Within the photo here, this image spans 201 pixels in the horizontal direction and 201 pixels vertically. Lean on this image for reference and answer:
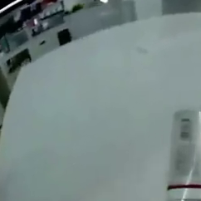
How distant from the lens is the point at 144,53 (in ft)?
1.534

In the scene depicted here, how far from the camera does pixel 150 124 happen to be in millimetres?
235

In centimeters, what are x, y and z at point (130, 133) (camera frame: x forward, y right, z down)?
(23.5, 4.0, 4.5)

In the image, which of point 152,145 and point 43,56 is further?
point 43,56

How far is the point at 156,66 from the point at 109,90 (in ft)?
0.413

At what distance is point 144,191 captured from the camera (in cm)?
16.0

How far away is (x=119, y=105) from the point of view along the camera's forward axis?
29.6 centimetres

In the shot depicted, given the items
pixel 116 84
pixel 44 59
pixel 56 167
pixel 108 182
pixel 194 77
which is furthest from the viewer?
pixel 44 59

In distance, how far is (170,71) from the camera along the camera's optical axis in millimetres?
343

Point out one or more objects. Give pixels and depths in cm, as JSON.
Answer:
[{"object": "slim white tube", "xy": [183, 160], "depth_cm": 11.0}, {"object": "round white table", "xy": [88, 115], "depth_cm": 30.4}]

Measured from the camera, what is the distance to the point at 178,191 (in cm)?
9.4

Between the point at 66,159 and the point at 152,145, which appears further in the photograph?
the point at 66,159

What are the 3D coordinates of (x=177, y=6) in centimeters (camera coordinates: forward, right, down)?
(264.1, 113.2, -174.3)

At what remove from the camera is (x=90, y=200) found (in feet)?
0.572

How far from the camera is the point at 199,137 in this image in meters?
0.122

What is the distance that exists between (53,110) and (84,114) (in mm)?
89

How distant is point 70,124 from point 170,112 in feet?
0.540

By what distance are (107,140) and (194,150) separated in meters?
0.141
